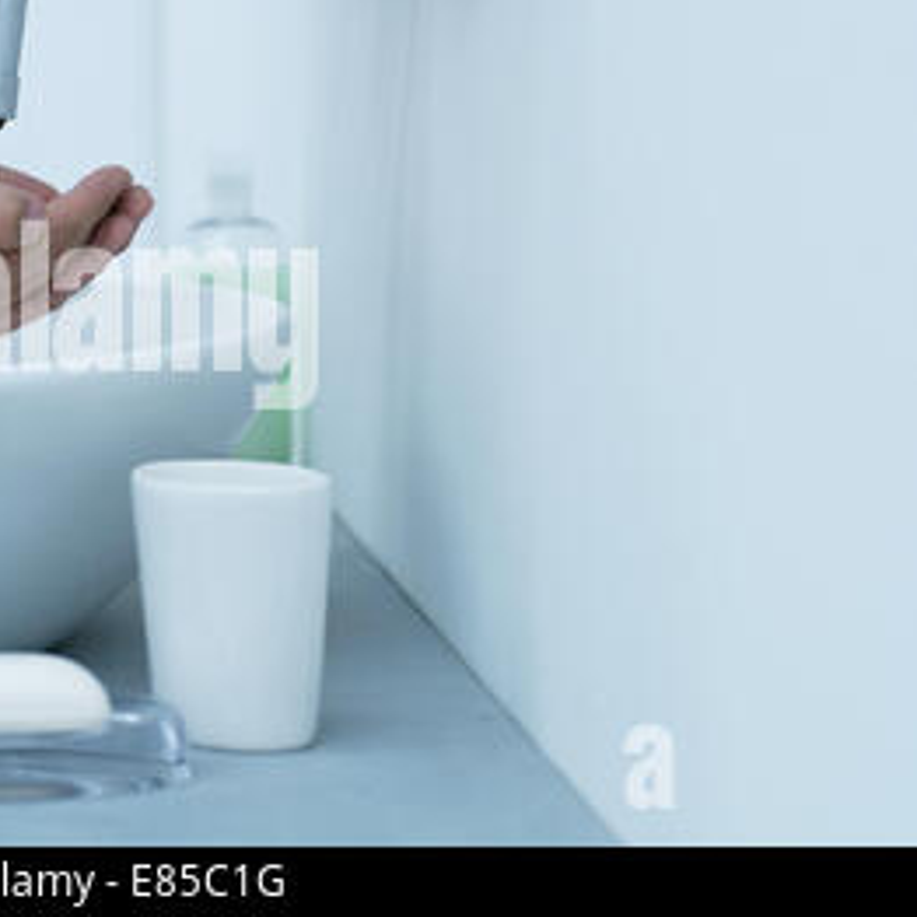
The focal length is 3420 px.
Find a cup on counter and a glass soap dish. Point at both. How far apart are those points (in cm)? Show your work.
Cup on counter: at (236, 596), depth ~ 131.7 cm
Glass soap dish: at (1, 757), depth ~ 128.7 cm
Offset in the image plane ~ 10.6 cm
Depth offset = 131.7 - 128.7 = 3.0 cm
Total distance = sqrt(offset in the image plane**2 + depth offset**2) = sqrt(10.6**2 + 3.0**2) = 11.0 cm
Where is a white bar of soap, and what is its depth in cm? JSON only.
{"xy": [1, 698], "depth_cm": 125.7}
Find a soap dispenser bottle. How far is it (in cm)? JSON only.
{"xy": [243, 239], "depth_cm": 193.4}
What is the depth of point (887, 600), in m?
1.024
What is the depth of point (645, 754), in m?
1.208
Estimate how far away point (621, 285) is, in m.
1.231
